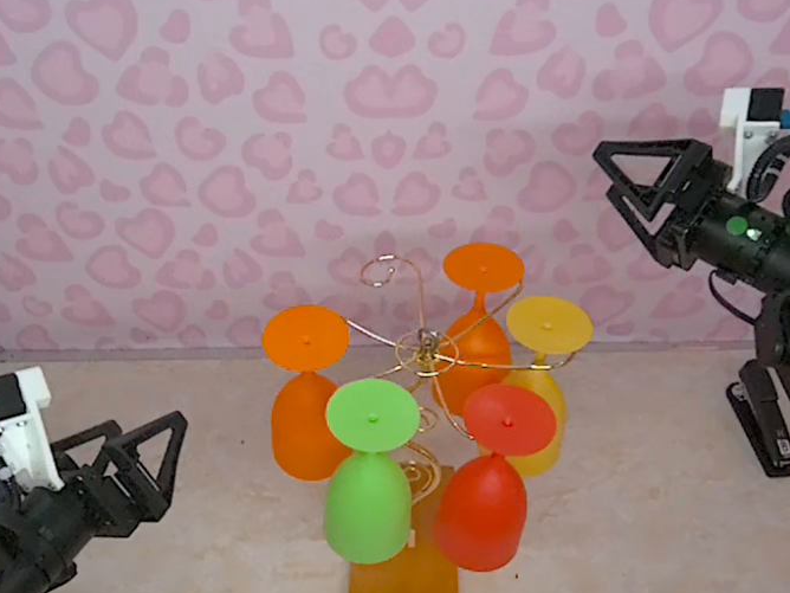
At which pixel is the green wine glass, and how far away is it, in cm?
(369, 488), 76.1 cm
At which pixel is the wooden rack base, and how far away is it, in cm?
(414, 587), 98.6 cm
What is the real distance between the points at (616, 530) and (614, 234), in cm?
37.6
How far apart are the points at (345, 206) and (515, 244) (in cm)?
22.3
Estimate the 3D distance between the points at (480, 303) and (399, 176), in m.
0.280
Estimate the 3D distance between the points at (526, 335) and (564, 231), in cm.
41.0
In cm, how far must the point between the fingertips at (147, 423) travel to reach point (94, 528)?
10.5
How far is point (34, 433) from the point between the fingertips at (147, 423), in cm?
11.0
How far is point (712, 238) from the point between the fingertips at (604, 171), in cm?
11.8
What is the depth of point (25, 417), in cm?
63.6
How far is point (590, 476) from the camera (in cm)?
109.5
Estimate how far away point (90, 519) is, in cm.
65.9
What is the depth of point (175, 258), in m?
1.146
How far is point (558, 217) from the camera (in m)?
1.102
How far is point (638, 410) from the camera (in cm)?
119.3
